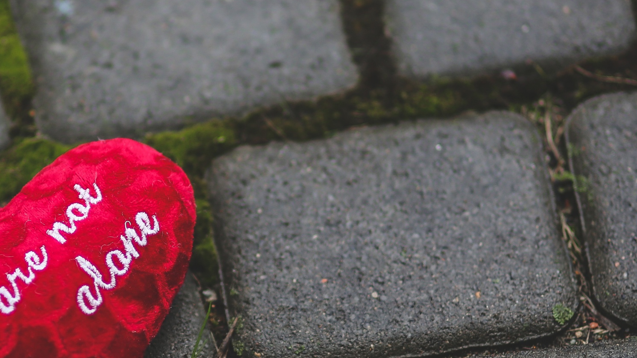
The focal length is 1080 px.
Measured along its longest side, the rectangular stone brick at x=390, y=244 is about 12 cm.
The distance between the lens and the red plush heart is 34 cm.
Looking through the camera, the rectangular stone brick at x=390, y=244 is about 38 cm away.
